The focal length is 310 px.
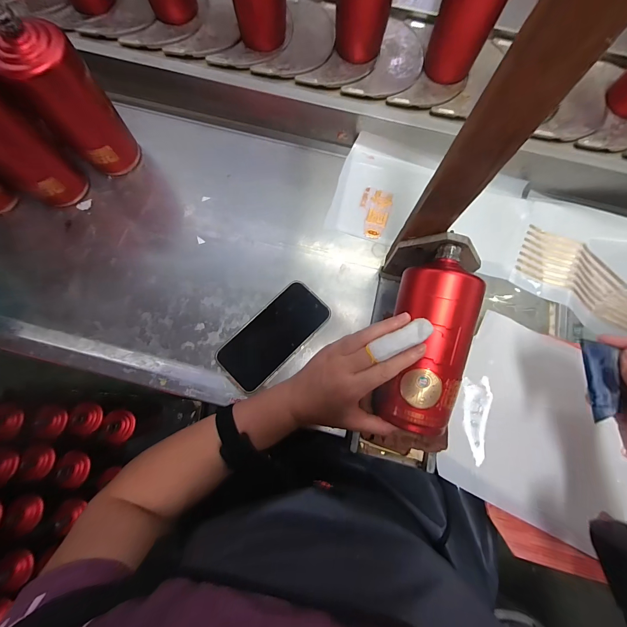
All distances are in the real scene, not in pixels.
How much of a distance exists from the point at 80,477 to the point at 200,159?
2.512 ft

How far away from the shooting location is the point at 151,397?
0.896 m

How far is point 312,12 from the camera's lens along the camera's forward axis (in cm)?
52.5

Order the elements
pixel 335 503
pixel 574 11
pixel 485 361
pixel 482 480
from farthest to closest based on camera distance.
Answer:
pixel 485 361 → pixel 482 480 → pixel 335 503 → pixel 574 11

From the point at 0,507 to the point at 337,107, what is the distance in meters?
1.098

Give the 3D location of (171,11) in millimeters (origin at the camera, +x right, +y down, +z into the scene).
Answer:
(-231, -490, 498)

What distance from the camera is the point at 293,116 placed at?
0.507 metres

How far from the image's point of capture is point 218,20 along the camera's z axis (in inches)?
20.73

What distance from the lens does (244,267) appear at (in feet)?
1.456

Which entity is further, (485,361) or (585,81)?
(585,81)

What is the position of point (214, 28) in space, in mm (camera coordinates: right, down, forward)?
(-168, -485, 522)

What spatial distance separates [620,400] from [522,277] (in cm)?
20.4

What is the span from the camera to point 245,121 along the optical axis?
1.770 feet

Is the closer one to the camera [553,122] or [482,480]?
[482,480]

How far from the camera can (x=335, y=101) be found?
0.488 m

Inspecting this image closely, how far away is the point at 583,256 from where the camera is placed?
45.9 centimetres

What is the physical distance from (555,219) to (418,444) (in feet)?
1.351

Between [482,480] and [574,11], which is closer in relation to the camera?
[574,11]

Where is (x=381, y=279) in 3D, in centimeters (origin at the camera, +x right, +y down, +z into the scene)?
(9.7, -4.9, 43.9)

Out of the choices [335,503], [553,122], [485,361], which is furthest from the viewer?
[553,122]

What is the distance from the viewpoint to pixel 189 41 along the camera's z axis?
0.508m

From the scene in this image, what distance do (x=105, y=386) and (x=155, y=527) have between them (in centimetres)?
78.5

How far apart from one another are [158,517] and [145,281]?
0.299 metres
